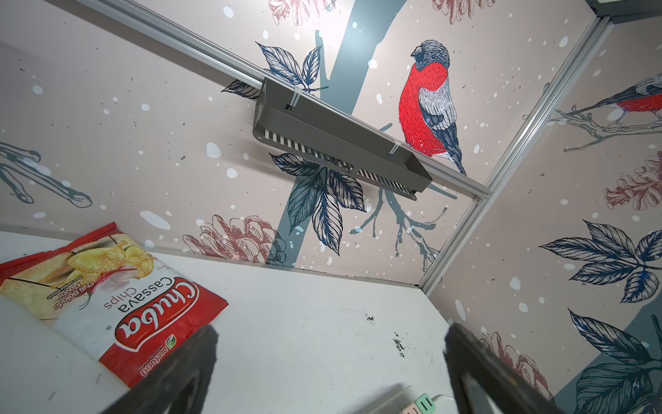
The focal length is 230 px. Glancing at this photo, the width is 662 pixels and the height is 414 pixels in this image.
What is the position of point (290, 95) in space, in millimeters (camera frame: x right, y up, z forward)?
(-78, 199, 465)

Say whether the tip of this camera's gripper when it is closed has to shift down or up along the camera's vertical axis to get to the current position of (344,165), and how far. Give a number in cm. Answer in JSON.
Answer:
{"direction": "up", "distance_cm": 11.8}

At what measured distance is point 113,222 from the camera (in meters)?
0.485

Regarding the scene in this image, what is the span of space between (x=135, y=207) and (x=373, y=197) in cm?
60.0

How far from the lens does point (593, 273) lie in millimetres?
553

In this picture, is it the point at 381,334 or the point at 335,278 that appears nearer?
the point at 381,334

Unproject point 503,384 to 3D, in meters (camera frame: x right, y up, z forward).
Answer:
(0.048, -0.048, 0.065)

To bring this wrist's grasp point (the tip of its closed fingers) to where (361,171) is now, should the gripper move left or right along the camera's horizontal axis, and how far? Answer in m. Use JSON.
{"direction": "right", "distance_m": 0.065}

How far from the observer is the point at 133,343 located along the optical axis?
1.083ft

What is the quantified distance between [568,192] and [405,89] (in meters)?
0.515

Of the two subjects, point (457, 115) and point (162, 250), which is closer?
point (162, 250)

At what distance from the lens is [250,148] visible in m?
0.545

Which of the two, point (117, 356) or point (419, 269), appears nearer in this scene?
point (117, 356)

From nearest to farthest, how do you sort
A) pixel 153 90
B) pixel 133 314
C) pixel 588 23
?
pixel 133 314, pixel 153 90, pixel 588 23

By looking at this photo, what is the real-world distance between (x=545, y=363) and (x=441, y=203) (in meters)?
0.469

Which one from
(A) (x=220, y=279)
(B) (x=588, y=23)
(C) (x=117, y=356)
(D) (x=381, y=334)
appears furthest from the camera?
(B) (x=588, y=23)

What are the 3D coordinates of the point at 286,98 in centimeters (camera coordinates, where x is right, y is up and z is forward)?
(-8.6, 19.3, 46.8)

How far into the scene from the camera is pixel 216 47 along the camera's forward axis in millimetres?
413

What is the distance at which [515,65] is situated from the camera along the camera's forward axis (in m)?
0.661

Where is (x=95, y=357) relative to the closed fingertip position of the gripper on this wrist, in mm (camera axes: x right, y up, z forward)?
(-314, -145, 217)

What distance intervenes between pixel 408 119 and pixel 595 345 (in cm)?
65.8

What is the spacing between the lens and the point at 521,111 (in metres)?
0.732

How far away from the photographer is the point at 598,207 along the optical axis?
571 millimetres

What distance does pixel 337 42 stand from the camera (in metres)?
0.509

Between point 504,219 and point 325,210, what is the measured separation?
0.591 meters

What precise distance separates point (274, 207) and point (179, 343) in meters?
0.336

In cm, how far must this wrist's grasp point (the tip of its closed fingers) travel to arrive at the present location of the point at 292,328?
46.9
